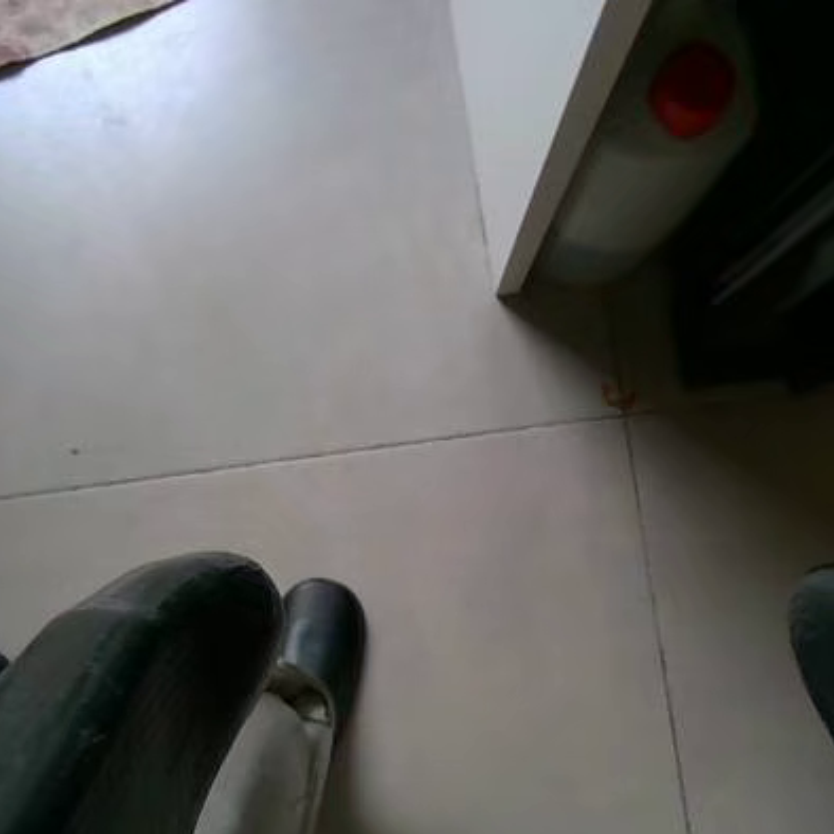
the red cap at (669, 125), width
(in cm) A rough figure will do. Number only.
5
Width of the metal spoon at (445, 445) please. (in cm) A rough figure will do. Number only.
Metal spoon not visible.
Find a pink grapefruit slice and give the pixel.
Not in the image.
